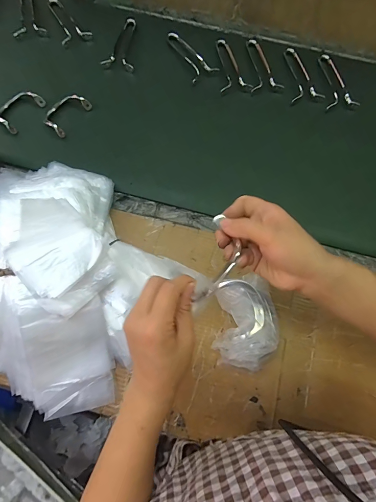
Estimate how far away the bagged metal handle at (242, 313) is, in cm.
46.3
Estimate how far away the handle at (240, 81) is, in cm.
67.5
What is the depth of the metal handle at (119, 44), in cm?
69.0
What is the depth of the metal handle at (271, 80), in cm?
68.3
